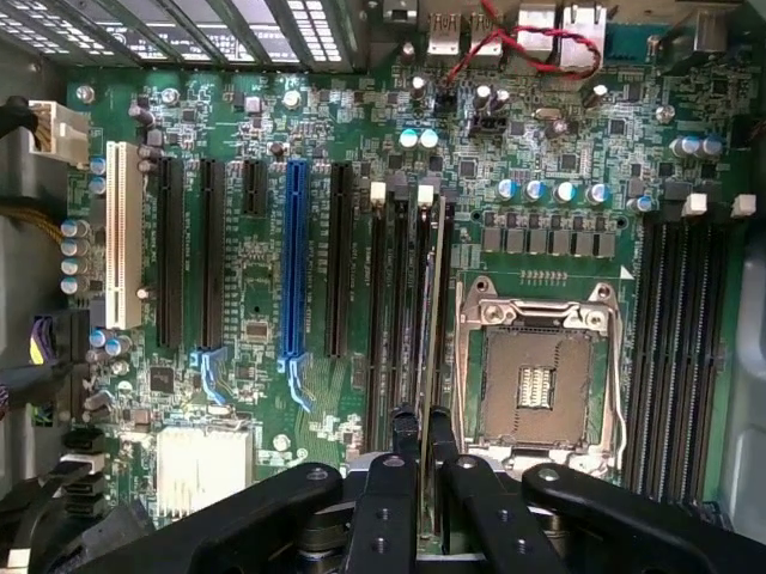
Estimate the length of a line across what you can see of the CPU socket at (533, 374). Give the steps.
Real size ≈ 7.6 cm
Edges: (456, 371), (617, 379)
Size in the image = √((617 - 456)² + (379 - 371)²) = 161 px
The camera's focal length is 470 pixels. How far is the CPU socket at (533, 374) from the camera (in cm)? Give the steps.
Distance = focal length · real size / size in the image = 470 · 7.6 / 161 = 22.2 cm
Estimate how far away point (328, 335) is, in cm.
21.8
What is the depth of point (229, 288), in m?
0.23
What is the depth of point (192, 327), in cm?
23.0
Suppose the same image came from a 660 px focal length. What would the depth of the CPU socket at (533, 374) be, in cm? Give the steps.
Distance = focal length · real size / size in the image = 660 · 7.6 / 161 = 31.2 cm
